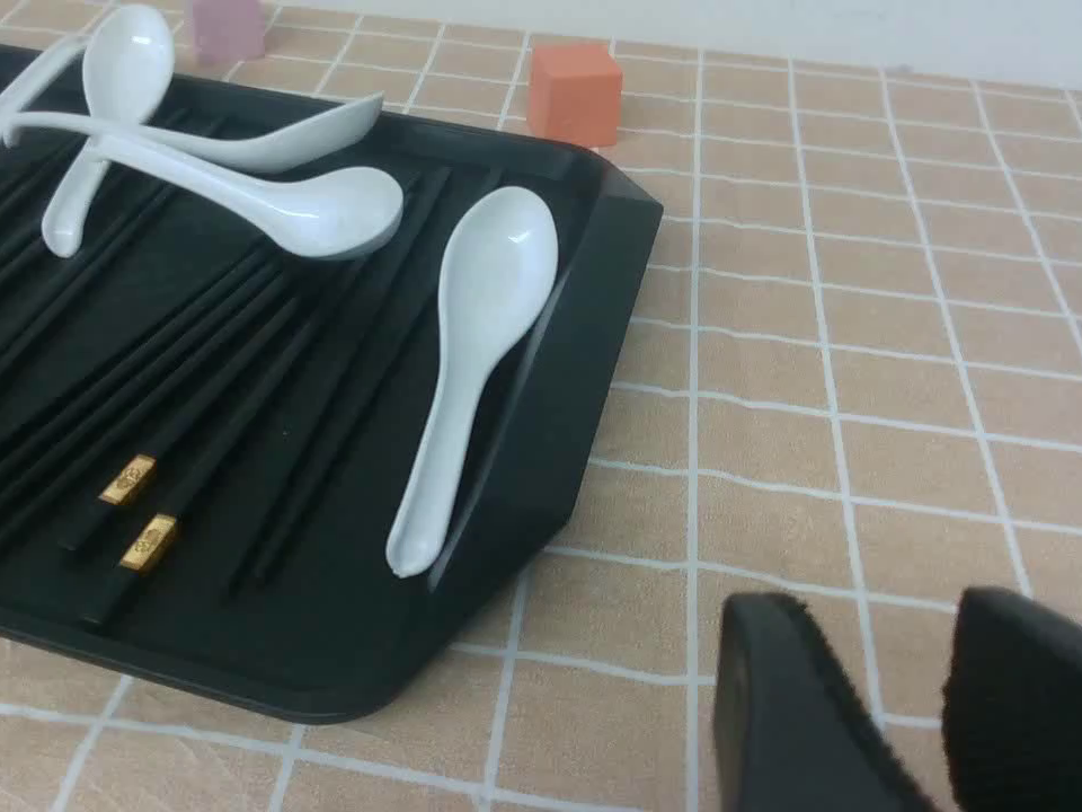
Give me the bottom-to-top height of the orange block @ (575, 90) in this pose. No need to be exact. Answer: Its top is 33 mm up.
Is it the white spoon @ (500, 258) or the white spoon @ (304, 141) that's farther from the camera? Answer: The farther one is the white spoon @ (304, 141).
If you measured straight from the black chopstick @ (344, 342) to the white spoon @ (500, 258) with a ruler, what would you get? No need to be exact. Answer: Approximately 65 mm.
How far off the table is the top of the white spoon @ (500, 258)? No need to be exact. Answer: It reaches 32 mm.
